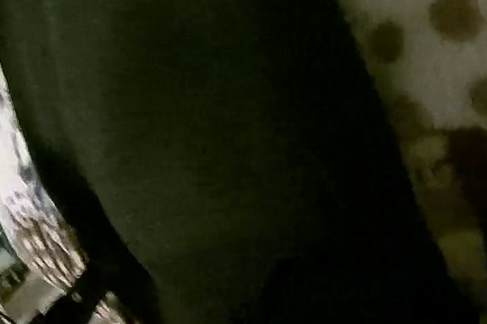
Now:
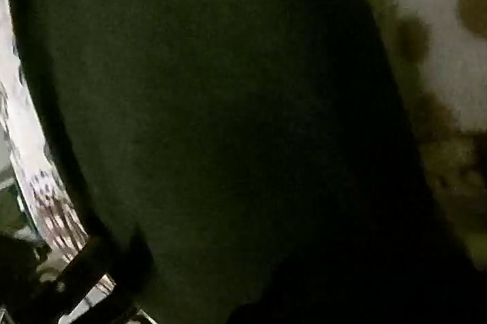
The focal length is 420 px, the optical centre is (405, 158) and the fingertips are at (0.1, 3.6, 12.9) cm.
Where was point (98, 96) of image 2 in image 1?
[72, 112]
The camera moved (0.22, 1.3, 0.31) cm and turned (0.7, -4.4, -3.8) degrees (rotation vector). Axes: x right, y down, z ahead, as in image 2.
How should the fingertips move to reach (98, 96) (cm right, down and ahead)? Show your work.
In image 1: (72, 112)
Lens distortion: too large to triangulate
Depth by eye ≈ 16.0 cm
Right of the camera ≈ -14.7 cm
Down from the camera ≈ -3.0 cm
Offset = (right, down, depth) - fingertips = (-14.7, -3.0, 16.0) - (0.1, 3.6, 12.9) = (-14.8, -6.6, 3.1) cm
Between the fingers? no
